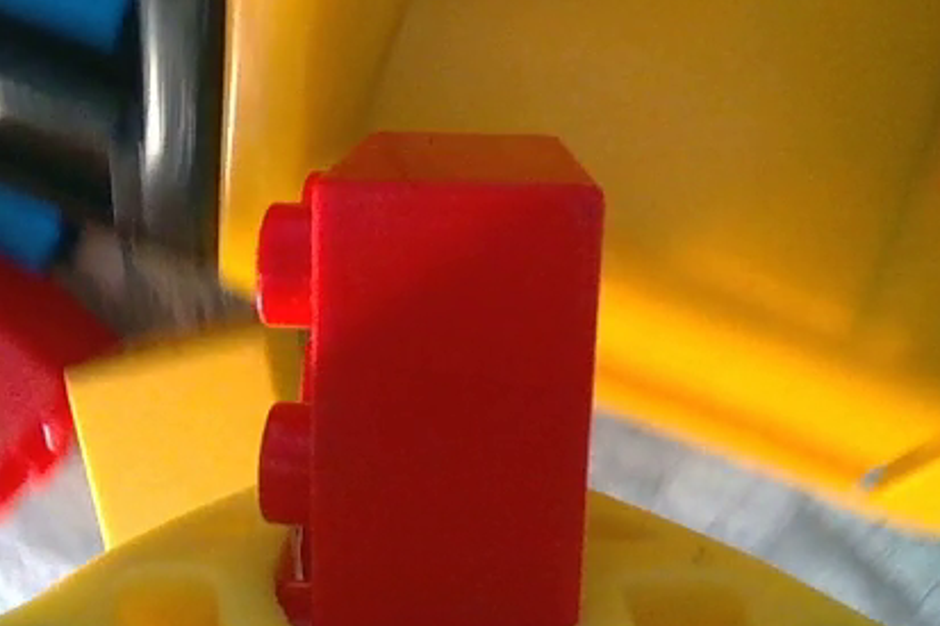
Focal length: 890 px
Query: If a hand at the photo's centre retreats from the orange-yellow bin at (711, 110), does it go right or left?
Result: left
Query: Is the orange-yellow bin at (711, 110) more or less of a hazard to an arm working on the right side of the view than to one on the left?
Result: more
